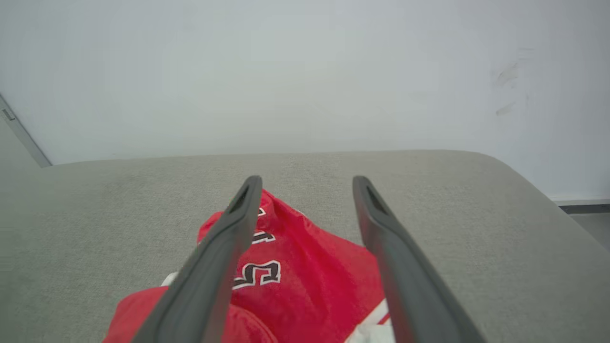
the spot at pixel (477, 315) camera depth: 202 millimetres
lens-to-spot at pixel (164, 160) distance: 505 millimetres
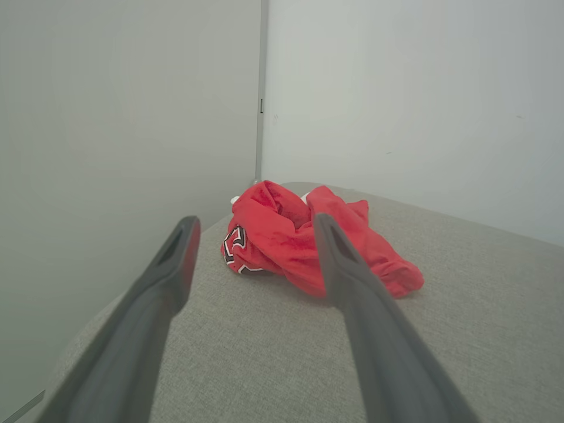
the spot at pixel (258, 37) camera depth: 658 millimetres
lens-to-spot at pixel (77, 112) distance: 363 millimetres
